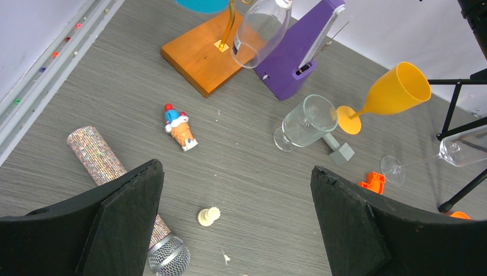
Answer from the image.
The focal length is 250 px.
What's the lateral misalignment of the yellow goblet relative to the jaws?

right 27.8 cm

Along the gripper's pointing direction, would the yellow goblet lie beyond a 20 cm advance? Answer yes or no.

yes

